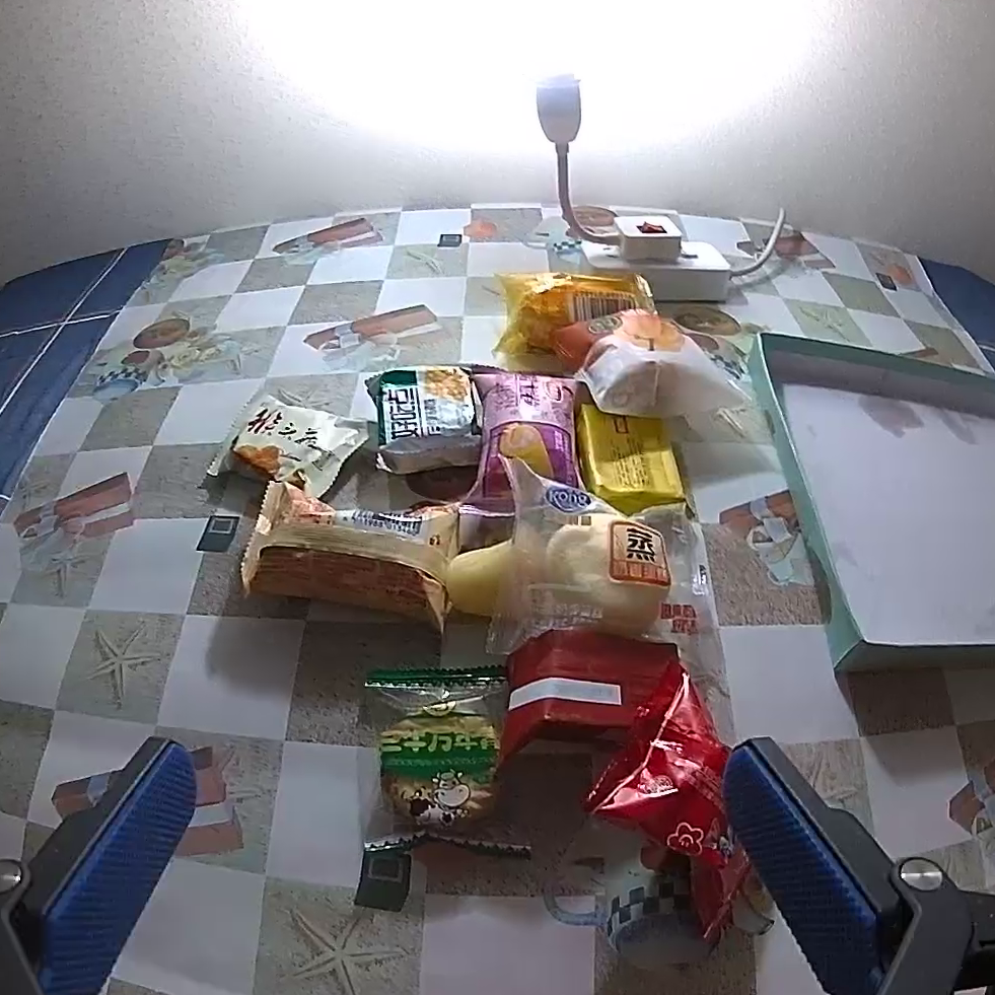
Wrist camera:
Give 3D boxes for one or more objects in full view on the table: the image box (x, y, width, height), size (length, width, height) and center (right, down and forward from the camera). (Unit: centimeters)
1. green snack packet: [365, 667, 142, 163]; [6.6, 5.6, 1.9]; [-2.5, 10.0, 23.1] cm

